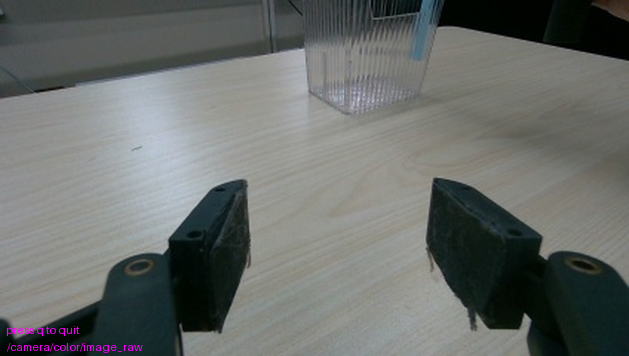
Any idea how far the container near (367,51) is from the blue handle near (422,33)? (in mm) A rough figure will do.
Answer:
62 mm.
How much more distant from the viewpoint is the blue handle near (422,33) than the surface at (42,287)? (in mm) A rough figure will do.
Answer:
141 mm.
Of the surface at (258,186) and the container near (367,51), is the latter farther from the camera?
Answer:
Yes.
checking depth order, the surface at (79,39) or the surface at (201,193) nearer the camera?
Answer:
The surface at (201,193).
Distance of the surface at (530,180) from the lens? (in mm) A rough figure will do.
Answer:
225 mm.
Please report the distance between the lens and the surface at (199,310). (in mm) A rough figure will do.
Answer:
71 mm.
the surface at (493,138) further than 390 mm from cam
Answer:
No.
